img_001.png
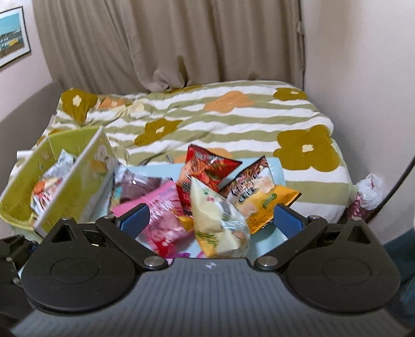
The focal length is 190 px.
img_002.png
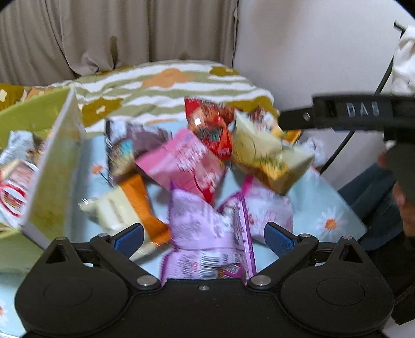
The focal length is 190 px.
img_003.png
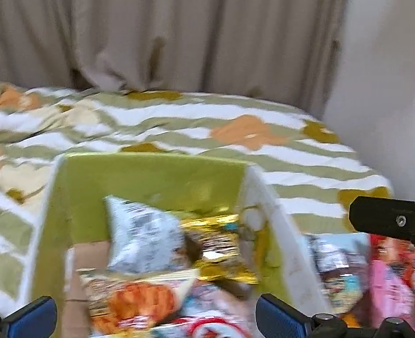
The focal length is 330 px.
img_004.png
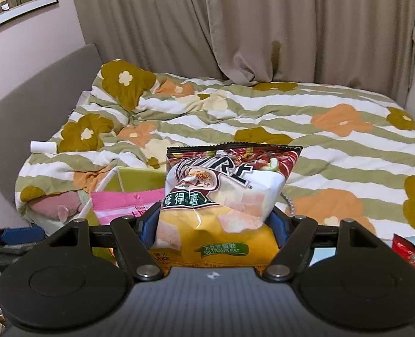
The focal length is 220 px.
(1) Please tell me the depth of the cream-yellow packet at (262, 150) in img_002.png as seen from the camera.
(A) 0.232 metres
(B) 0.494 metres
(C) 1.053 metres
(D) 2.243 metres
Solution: A
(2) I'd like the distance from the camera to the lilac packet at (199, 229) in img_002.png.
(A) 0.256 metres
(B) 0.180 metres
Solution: B
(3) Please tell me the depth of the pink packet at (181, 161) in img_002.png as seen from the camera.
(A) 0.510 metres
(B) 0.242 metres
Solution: B
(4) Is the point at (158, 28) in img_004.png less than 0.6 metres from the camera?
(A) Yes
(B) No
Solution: B
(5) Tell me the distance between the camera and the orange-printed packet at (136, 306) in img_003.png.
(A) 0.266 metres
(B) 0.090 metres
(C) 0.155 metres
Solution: A
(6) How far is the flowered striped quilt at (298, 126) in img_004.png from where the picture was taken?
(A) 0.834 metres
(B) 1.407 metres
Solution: A
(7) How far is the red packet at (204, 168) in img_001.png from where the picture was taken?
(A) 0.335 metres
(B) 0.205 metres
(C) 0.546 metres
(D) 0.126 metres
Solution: A
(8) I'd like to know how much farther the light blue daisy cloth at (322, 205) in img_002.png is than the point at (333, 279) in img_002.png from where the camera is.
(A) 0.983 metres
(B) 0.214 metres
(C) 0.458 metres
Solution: B
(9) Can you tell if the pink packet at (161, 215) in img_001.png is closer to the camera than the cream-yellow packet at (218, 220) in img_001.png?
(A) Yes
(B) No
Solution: B
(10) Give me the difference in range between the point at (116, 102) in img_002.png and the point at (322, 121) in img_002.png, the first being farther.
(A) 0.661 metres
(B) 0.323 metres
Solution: A
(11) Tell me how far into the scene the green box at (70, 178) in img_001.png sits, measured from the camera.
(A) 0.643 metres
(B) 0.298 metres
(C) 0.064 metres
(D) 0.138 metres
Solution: B
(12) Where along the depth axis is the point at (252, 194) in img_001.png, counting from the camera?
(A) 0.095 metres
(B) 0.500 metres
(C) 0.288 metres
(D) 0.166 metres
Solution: C
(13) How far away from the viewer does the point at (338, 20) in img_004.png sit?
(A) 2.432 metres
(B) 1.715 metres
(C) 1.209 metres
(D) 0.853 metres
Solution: D
